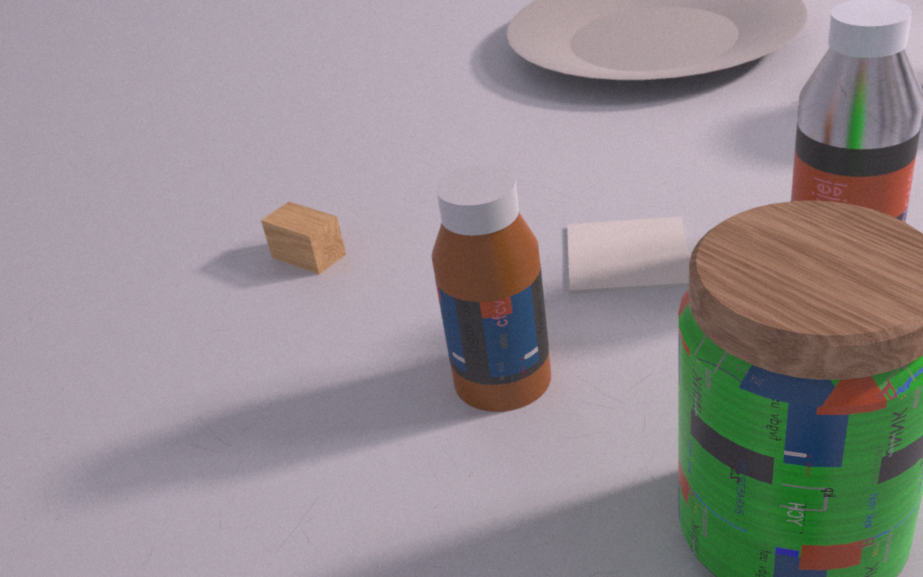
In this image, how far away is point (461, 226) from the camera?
1.175 feet

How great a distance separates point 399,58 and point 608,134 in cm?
21.3

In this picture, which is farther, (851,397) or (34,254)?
(34,254)

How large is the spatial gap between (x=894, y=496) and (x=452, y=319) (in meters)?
0.172

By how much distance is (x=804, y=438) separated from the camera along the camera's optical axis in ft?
0.857

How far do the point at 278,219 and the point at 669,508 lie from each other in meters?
0.260

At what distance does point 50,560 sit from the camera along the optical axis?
0.367 m

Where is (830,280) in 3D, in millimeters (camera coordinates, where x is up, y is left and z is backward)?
(2, -101, -264)

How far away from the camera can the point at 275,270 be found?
1.680 ft

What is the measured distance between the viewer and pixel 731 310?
0.259m

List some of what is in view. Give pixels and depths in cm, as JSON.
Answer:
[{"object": "tile", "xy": [627, 255], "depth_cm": 47.8}]

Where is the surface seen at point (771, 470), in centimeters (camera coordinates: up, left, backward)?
(-5.1, -8.7, -27.3)

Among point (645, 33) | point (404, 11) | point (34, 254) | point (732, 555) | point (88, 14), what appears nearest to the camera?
point (732, 555)

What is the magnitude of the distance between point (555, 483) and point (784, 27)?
1.364 feet

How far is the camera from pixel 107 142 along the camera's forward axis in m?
0.675

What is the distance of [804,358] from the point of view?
25.0cm

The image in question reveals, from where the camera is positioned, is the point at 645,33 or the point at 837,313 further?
the point at 645,33

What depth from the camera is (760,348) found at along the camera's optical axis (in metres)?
0.255
